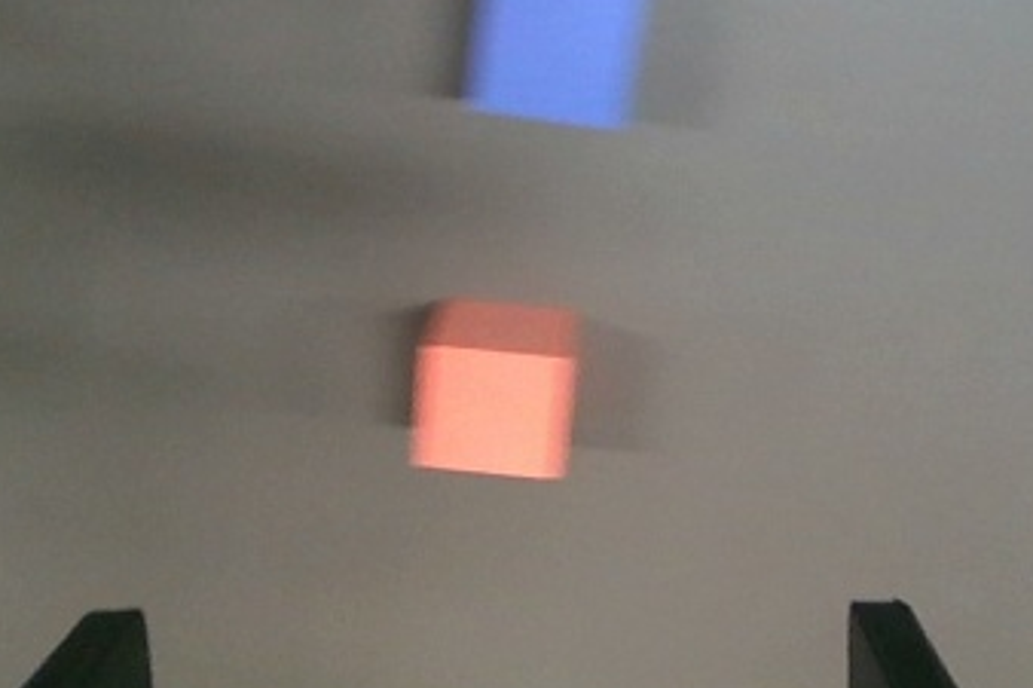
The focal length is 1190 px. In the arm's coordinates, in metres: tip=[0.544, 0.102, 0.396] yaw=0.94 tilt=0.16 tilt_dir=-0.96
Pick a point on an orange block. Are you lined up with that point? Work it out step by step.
Orange block: pixel (493, 359)
Spot straight below the gripper: (585, 125)
Gap right in the picture ≈ -0.042 m
Gap up in the picture ≈ -0.106 m
Picture right, in the arm's axes = (cos(yaw), sin(yaw)) = (cos(0.94), sin(0.94)) = (0.590, 0.808)
Picture up, in the arm's axes = (-sin(yaw), cos(yaw)) = (-0.808, 0.590)
Move = gap right * picture right + gap up * picture up = -0.042 * (0.590, 0.808) + (-0.106) * (-0.808, 0.590) = (0.061, -0.096) m
Target = tip + move = (0.544, 0.102) + (0.061, -0.096) = (0.605, 0.006) m
Distance to move = sqrt(0.061^2 + (-0.096)^2) = 0.114 m
Lined up (within 0.02 m)? 0.114 >= 0.02, so no
